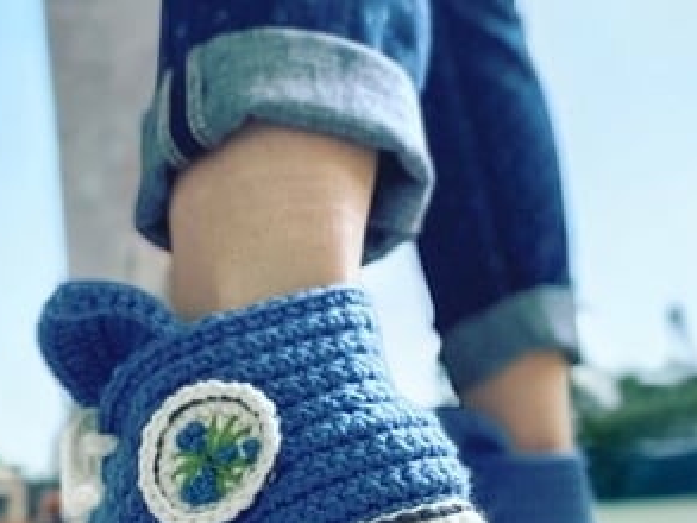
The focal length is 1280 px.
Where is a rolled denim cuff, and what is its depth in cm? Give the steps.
Pixel: (296, 103)
Endpoints: (151, 105), (422, 131)
Apparent span = sqrt((422 - 151)^2 + (131 - 105)^2) = 272 px
True span: about 10.9 cm
Depth = focal length * true span / apparent span = 1280 * 10.9 / 272 = 51.3 cm
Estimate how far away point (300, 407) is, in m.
0.463
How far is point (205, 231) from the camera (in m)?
0.527
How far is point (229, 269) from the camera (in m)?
0.516
